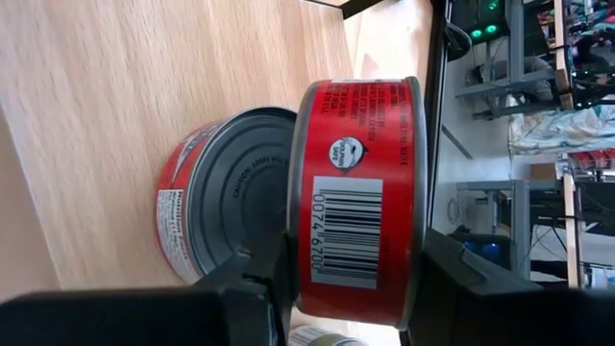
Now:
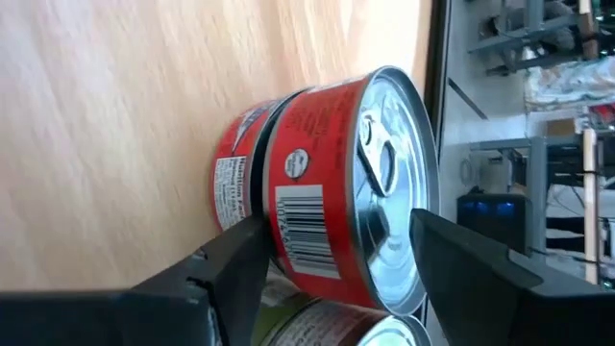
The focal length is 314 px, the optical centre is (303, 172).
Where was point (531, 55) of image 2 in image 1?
[514, 102]
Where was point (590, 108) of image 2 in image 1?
[569, 154]
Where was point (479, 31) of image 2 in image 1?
[465, 78]
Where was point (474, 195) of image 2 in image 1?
[460, 234]
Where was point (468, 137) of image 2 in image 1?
[455, 177]
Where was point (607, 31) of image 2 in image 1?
[582, 85]
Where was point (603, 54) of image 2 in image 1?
[579, 106]
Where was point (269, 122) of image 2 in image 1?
moved
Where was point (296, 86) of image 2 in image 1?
hidden
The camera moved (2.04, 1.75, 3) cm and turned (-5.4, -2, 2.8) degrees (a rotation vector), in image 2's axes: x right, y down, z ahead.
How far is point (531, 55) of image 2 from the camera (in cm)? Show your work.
Same point in image 1: (514, 102)
Lens distortion: small
Without the rotation = (514, 102) rotated by (5.4, 2, -2.8) degrees = (532, 57)
Parallax in y = 57 - 55 = 2 px, too small to triangulate
Depth by eye ≈ 301.0 cm
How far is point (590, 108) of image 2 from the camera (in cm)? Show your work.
Same point in image 1: (569, 154)
Lens distortion: small
Without the rotation = (569, 154) rotated by (5.4, 2, -2.8) degrees = (590, 109)
Parallax in y = 109 - 108 = 1 px, too small to triangulate
Depth by eye ≈ 347.7 cm
